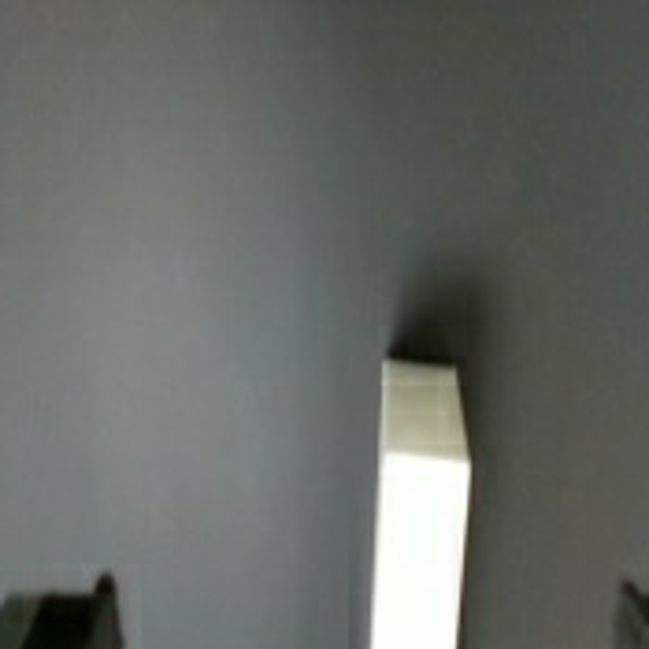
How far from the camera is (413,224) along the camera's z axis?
161mm

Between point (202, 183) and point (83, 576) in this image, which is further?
point (83, 576)

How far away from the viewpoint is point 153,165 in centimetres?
16.4

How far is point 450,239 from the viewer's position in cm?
16.1

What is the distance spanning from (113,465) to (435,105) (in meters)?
0.12

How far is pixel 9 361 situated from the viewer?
0.597 ft

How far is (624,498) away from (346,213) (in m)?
0.10

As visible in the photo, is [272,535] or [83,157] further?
[272,535]

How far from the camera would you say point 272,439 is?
179mm

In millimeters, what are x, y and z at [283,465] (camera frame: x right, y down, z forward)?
(-13, 25, 181)

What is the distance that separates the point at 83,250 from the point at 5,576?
3.03 inches

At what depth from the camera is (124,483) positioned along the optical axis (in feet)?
0.62

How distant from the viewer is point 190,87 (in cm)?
15.8

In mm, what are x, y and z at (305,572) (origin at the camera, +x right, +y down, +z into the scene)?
(-6, 45, 189)

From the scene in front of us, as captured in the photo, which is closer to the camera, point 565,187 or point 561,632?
point 565,187

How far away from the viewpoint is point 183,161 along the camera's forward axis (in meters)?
0.16

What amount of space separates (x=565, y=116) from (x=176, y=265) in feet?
0.36

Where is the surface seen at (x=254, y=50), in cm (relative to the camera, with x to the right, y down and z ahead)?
(-1.9, -4.1, 15.4)

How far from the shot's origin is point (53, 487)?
7.50 inches

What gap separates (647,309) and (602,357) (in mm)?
13

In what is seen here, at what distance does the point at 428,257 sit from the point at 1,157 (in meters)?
0.12
